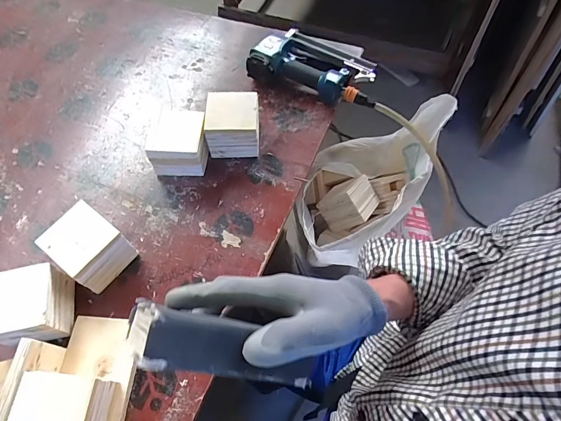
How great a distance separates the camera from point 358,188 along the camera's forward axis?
76.5 centimetres

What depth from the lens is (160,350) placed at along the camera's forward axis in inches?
8.78

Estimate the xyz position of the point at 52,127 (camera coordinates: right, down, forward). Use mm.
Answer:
(-452, -162, 706)

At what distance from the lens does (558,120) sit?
1.530m

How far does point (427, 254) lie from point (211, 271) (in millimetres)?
330

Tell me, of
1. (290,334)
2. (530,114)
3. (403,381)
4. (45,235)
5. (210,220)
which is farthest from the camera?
(530,114)

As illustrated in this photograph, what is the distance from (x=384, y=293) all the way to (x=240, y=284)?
0.134m

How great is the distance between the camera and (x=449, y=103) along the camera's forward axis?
824mm

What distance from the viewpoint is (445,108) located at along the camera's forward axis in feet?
2.774

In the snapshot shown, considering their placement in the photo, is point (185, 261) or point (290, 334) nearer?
point (290, 334)

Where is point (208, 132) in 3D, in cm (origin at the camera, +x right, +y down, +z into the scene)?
(-12.4, -13.0, 61.8)

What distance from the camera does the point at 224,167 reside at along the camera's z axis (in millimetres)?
671

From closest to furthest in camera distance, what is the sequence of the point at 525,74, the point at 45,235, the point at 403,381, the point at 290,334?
1. the point at 290,334
2. the point at 403,381
3. the point at 45,235
4. the point at 525,74

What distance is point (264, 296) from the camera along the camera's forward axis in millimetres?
283

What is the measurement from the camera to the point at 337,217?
2.575 feet

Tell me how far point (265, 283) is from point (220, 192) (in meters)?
0.372

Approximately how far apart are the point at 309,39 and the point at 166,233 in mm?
509

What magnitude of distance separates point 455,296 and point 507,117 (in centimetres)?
144.6

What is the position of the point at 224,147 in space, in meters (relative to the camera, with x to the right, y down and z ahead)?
(-0.102, -0.111, 0.654)

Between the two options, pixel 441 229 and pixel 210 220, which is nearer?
pixel 210 220

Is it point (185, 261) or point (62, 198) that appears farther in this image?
point (62, 198)

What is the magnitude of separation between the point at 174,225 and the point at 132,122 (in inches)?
10.07

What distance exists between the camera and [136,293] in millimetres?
543
